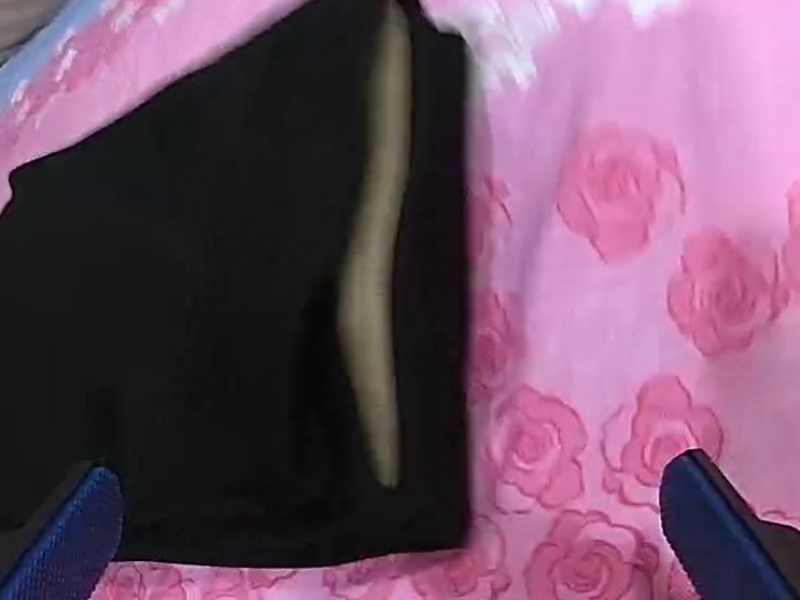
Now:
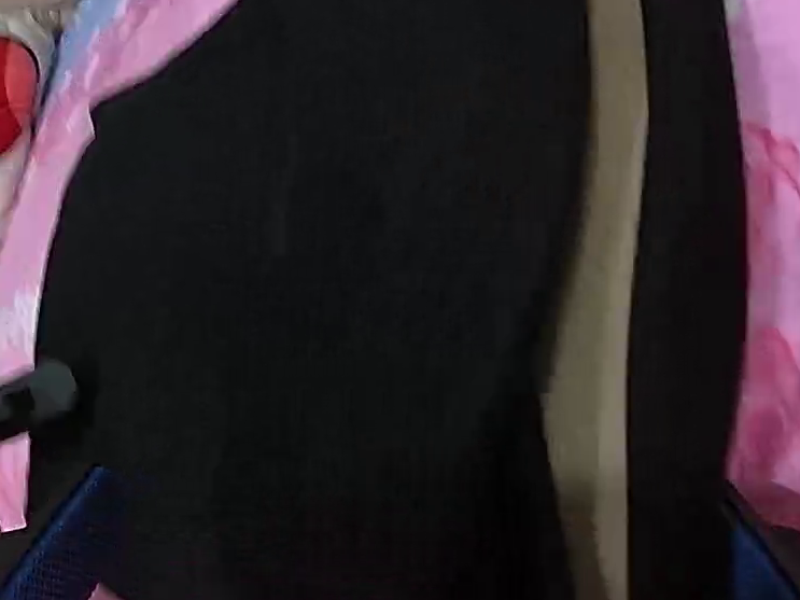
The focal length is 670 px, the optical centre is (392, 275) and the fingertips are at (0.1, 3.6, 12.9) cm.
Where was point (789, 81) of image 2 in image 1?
[505, 143]
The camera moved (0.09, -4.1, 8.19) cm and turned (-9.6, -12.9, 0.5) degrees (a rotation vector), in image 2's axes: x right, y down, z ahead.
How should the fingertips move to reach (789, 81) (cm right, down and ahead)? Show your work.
Match in image 1: (505, 143)
Lens distortion: too large to triangulate
Depth ~ 12.2 cm
Right of the camera ~ 8.6 cm
Down from the camera ~ -4.2 cm
Offset = (right, down, depth) - fingertips = (8.6, -4.2, 12.2) - (0.1, 3.6, 12.9) = (8.5, -7.8, -0.7) cm
Between the fingers? no
